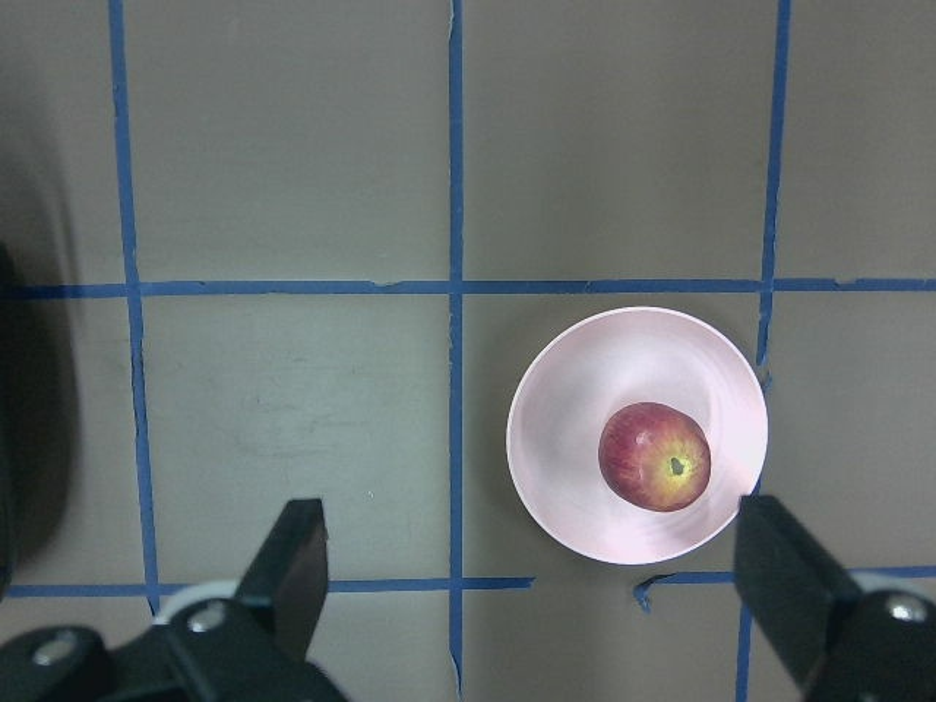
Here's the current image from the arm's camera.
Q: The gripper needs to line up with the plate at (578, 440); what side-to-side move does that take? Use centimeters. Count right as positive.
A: 5.7
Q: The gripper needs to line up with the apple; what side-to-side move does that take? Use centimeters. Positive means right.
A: 10.2
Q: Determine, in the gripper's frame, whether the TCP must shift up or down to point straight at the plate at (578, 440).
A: down
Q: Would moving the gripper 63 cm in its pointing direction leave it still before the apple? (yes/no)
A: No.
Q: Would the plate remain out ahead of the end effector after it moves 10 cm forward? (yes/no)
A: Yes.
